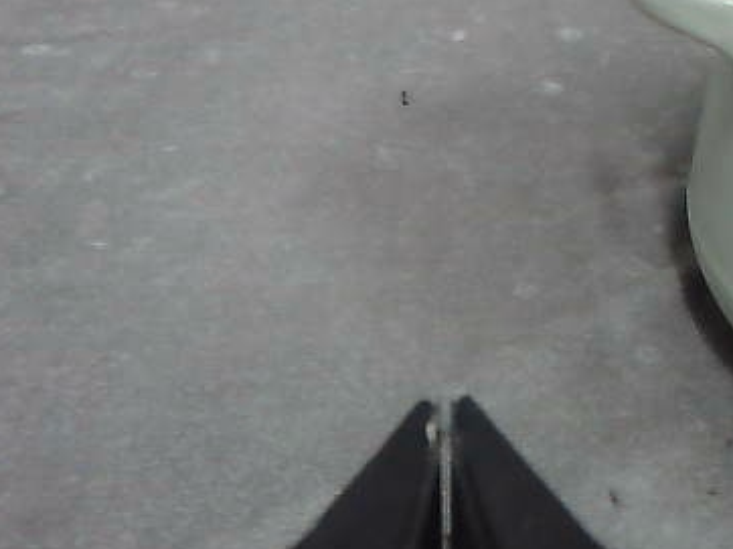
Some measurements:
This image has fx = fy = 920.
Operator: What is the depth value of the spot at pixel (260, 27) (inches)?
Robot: Approx. 22.1 inches.
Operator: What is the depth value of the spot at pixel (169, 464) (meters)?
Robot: Approx. 0.285 meters.
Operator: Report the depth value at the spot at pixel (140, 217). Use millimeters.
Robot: Approx. 394 millimeters.
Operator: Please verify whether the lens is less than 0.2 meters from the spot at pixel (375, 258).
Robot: No.
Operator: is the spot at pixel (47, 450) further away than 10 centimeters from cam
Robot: Yes.
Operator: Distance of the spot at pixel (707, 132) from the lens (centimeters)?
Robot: Approx. 28.7 centimeters.
